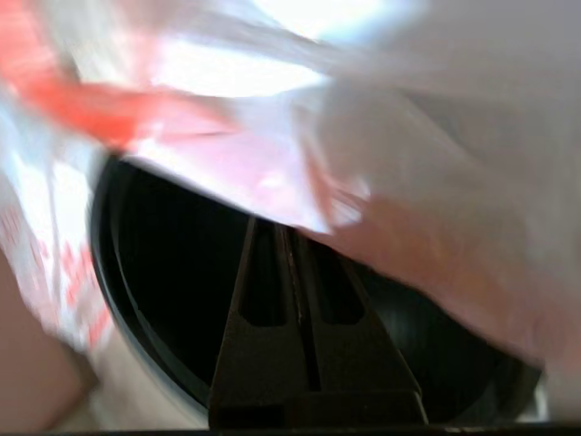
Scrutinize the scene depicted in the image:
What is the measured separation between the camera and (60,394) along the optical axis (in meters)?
0.786

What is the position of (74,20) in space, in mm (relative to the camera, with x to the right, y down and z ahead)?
(-288, -262, 484)

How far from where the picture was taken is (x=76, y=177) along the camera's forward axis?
0.519 meters

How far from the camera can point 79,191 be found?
1.711ft

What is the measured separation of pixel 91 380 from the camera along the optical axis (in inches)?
32.49

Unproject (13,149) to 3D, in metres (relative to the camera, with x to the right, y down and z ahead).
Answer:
(-0.368, -0.091, 0.476)

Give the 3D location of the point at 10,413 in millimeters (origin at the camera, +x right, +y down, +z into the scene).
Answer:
(-547, 383, 696)

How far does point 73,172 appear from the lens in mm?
518

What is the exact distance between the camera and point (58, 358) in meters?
0.794

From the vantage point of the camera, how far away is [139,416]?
32.51 inches

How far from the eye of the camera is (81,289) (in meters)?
0.574

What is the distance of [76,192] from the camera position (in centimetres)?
52.2
